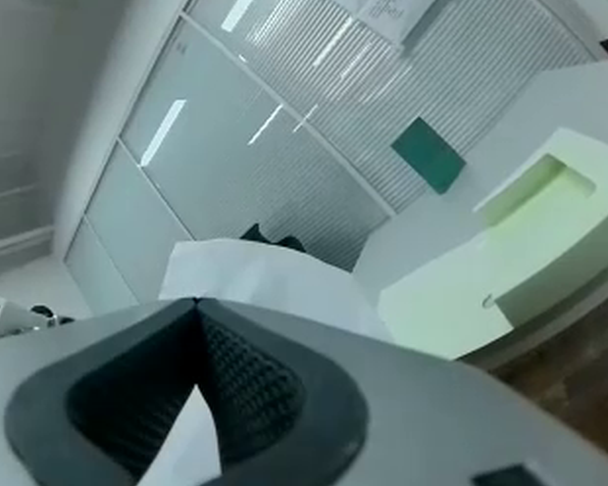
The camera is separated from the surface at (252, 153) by 5.3 feet.
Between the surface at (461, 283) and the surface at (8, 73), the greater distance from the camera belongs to the surface at (8, 73).
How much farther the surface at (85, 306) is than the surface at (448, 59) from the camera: 6.2 feet.
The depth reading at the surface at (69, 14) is 5.0 feet.
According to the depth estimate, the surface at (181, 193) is 6.2 feet from the camera.
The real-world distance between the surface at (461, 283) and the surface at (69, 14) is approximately 10.5 feet.
